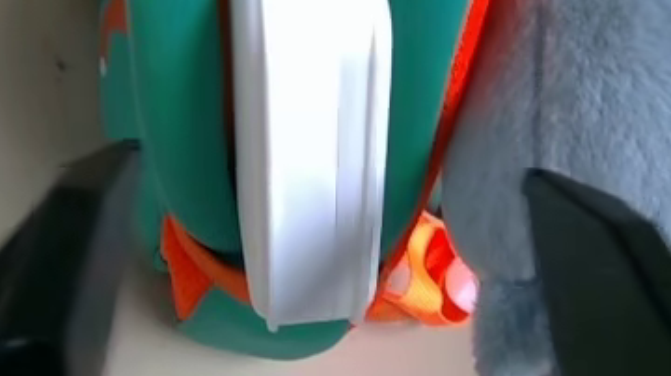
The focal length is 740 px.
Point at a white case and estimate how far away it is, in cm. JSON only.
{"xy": [312, 25], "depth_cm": 14.2}
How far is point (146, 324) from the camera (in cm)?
31.7
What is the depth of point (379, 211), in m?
0.17
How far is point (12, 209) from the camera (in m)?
0.32
